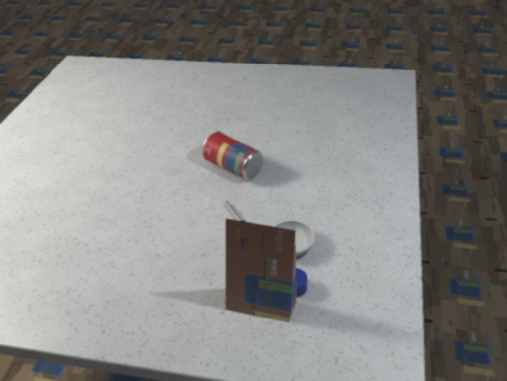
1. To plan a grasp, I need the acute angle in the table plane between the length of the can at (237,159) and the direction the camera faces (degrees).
47°
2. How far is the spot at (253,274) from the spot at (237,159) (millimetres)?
327 millimeters
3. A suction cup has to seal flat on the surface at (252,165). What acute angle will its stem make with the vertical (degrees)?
89°
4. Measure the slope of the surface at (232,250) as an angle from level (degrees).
74°
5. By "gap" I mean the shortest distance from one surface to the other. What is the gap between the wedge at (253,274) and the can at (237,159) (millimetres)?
269 millimeters
